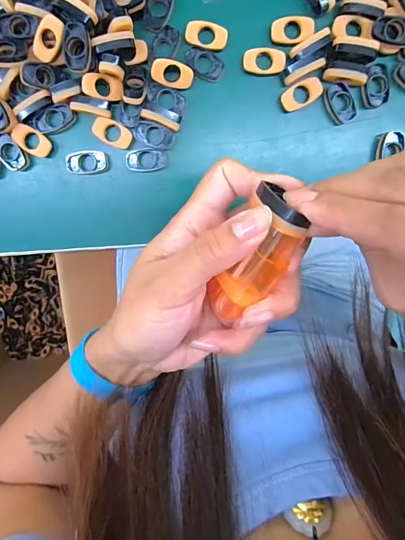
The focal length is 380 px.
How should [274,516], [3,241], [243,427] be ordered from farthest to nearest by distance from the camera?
[3,241] → [243,427] → [274,516]

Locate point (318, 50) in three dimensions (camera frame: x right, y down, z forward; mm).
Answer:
(88, -169, 277)

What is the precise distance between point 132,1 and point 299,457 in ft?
1.039

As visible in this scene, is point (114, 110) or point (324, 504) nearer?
point (324, 504)

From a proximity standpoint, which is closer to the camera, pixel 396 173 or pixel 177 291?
pixel 396 173

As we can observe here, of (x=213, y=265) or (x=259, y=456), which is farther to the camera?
(x=259, y=456)

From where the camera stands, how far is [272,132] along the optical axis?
0.996 ft

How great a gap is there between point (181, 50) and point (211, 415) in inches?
10.36

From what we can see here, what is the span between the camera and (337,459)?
20.0 centimetres

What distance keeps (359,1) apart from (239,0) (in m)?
0.092

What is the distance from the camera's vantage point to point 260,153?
1.014ft

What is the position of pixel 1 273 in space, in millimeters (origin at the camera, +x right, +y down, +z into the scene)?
(-547, 7, 1002)

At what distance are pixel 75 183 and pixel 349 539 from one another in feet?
0.951

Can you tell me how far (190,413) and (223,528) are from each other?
0.056 metres

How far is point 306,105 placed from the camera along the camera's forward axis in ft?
0.972

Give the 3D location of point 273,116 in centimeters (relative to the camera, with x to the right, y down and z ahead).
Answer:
(5.8, -12.7, 30.0)

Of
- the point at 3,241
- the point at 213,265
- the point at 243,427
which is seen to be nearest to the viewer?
the point at 213,265

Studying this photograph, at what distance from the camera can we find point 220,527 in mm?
181

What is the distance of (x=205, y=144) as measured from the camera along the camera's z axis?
0.309m

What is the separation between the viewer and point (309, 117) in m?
0.301

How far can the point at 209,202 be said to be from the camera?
0.610 ft

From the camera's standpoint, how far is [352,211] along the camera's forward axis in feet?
0.476
